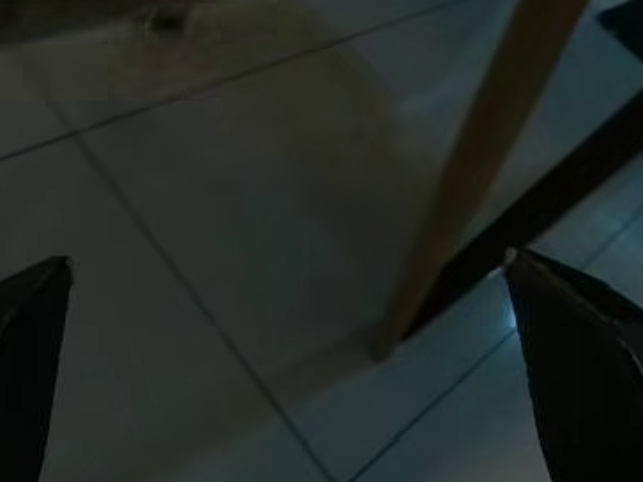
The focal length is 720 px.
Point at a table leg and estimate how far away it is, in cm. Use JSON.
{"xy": [521, 75], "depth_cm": 55.3}
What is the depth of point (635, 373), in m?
0.076
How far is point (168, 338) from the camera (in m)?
0.879
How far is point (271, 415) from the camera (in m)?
0.865
